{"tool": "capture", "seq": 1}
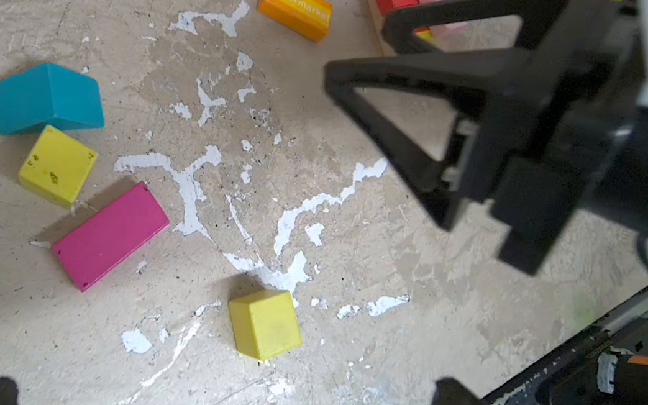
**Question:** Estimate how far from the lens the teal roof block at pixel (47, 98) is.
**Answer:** 19.0 centimetres

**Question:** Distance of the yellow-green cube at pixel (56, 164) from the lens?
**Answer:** 18.8 centimetres

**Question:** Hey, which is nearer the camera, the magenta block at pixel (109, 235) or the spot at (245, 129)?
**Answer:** The magenta block at pixel (109, 235)

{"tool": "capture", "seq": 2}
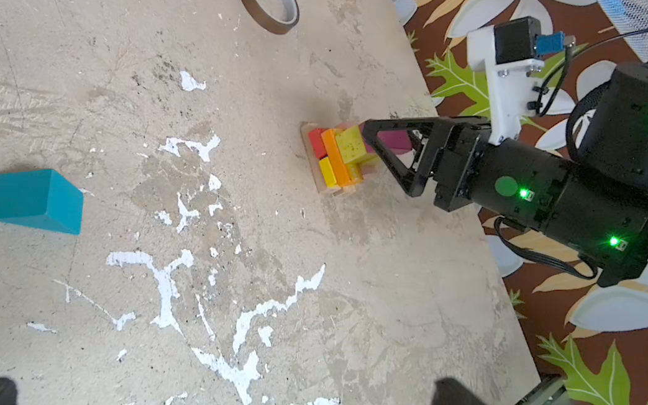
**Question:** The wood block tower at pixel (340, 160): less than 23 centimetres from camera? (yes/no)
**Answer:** No

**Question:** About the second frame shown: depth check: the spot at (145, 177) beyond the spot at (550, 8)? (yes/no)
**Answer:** No

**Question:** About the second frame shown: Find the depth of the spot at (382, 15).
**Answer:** 79.0 centimetres

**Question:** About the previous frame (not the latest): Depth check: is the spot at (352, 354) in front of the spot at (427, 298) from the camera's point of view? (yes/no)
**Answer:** Yes

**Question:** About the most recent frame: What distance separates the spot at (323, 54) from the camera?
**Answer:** 58.4 centimetres

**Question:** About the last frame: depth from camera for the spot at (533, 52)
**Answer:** 36.2 centimetres

